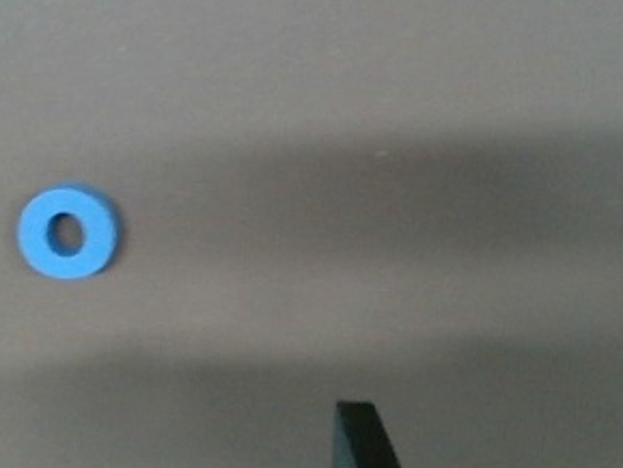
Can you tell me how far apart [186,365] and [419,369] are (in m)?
0.06

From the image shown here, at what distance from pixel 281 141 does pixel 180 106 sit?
0.03 metres

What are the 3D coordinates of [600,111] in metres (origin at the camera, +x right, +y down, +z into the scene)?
(0.073, -0.032, 0.219)

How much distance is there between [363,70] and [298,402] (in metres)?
0.09

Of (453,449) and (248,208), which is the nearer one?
(248,208)

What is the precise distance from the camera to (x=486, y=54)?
0.21 metres

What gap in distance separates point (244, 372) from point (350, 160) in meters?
0.06

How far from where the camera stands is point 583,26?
21.3cm

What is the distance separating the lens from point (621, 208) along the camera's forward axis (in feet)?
0.74

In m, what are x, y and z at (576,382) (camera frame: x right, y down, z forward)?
(0.069, 0.039, 0.237)

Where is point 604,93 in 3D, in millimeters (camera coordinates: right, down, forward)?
(74, -36, 218)

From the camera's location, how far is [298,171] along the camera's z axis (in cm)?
21.9

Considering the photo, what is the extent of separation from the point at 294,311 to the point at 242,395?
2.8 centimetres

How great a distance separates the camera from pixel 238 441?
0.777 feet

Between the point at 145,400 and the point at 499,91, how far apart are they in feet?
0.41

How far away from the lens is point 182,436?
0.24 meters

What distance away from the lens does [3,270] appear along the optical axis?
0.22 m

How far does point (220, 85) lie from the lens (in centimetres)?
21.2

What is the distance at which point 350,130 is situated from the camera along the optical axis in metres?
0.22
